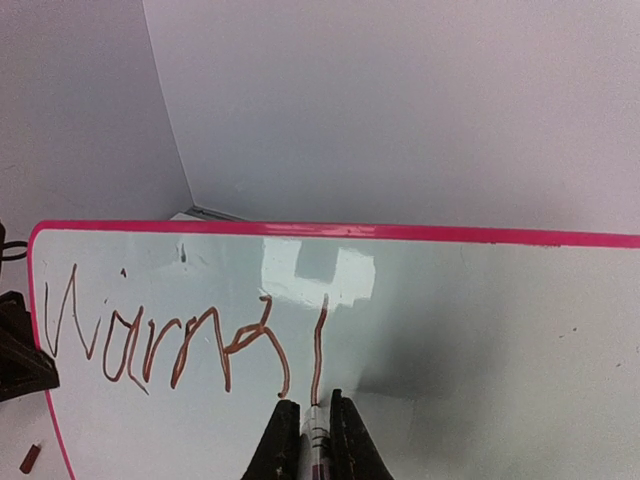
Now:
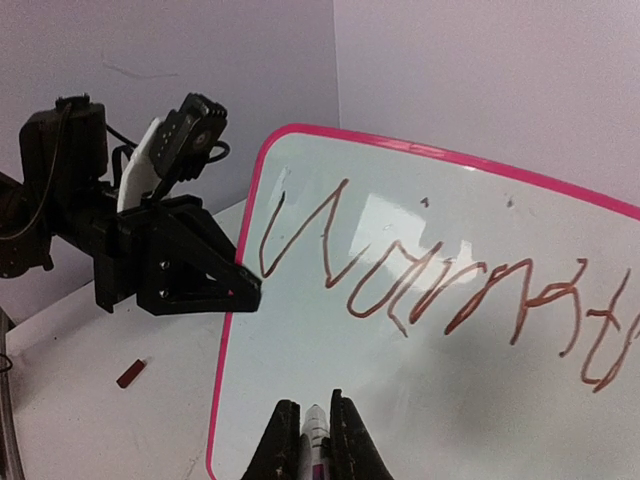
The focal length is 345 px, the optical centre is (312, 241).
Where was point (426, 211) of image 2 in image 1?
[125, 280]
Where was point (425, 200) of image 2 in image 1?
[123, 271]
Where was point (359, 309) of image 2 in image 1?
[111, 374]
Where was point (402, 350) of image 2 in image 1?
[151, 406]
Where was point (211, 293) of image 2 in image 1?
[29, 376]
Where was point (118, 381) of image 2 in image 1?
[21, 468]
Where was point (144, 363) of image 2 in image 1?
[39, 447]
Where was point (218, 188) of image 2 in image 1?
hidden
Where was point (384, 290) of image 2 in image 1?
[120, 355]
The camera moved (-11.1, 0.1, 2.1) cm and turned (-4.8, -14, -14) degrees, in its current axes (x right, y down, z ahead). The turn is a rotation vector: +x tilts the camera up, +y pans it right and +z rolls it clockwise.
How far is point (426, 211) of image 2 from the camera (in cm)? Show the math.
Match in image 1: (125, 280)
Lens distortion: too large to triangulate
Depth: about 16.0 cm
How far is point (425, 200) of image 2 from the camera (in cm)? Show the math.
Match in image 1: (123, 271)
Lens distortion: too large to triangulate
Depth: about 16.0 cm
